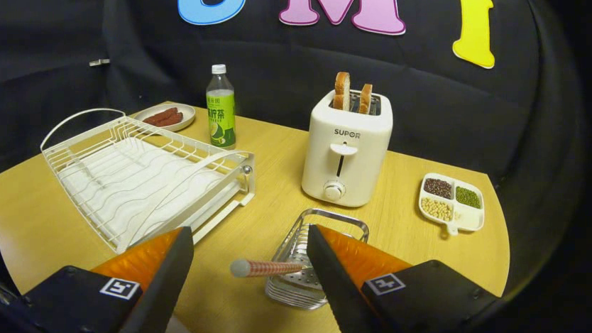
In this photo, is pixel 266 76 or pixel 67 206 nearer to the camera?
pixel 67 206

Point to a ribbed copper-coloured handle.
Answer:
(266, 268)

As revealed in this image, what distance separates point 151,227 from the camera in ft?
0.904

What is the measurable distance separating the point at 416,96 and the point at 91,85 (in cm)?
123.9

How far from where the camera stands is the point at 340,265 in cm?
10.6

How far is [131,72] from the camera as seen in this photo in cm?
73.2

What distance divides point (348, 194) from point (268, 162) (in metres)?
0.204

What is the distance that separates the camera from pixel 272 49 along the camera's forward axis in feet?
1.903

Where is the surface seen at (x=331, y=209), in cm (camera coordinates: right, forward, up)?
(6.3, 39.0, -8.3)

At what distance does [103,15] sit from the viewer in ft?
1.719

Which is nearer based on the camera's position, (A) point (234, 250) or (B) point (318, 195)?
(A) point (234, 250)

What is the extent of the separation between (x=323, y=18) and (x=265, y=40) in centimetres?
18.4

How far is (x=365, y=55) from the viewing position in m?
0.536

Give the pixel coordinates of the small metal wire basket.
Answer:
(308, 275)

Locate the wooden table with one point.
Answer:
[246, 329]

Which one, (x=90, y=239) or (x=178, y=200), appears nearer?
(x=90, y=239)

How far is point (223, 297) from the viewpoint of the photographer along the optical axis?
0.704 ft

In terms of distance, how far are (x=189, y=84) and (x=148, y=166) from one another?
0.478m

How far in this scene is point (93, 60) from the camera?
1.990 feet

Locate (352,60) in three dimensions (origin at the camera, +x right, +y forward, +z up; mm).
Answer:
(164, 553, 315)
